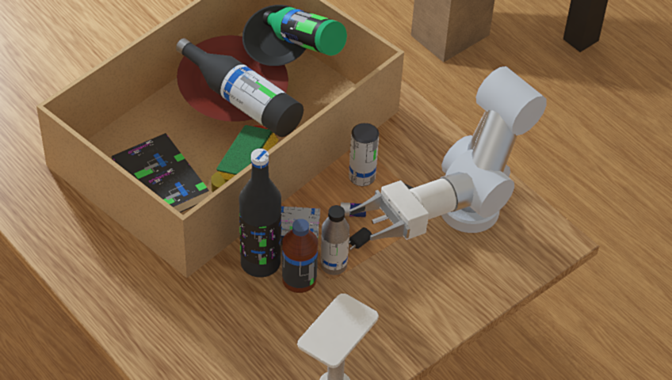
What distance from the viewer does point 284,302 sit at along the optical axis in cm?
280.6

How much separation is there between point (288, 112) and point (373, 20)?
1.664 m

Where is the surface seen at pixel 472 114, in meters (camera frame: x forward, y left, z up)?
(4.267, -0.383, 0.212)

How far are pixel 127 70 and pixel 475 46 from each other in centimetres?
165.2

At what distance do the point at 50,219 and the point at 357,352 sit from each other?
654 mm

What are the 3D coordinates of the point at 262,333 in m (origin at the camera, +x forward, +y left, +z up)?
(2.760, 0.133, -0.261)

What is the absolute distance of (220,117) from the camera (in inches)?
117.83

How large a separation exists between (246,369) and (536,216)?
66.2cm

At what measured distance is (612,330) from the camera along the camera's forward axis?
3.802 meters

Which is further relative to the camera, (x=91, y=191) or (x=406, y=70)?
(x=406, y=70)

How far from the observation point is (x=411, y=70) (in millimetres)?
4373

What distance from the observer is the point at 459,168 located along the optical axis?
2.782 m

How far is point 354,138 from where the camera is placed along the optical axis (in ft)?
9.513

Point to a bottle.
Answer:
(307,30)

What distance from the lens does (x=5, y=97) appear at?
3.118 m

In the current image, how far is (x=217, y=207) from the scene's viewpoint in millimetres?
2776

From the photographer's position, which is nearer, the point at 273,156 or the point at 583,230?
the point at 273,156

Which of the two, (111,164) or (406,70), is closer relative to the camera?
(111,164)
